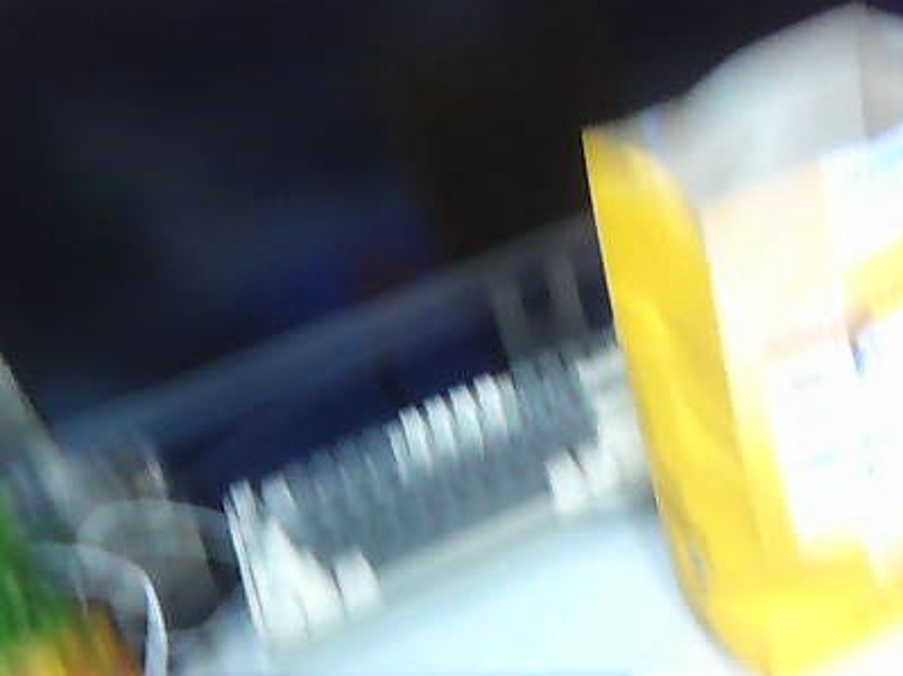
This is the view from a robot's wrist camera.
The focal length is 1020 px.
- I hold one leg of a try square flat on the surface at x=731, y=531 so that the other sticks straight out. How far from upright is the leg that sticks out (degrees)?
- 87 degrees
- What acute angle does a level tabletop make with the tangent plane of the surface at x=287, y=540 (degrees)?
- 10 degrees
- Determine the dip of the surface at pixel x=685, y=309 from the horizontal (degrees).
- 90 degrees
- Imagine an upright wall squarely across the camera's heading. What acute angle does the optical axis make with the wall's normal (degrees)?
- 26 degrees
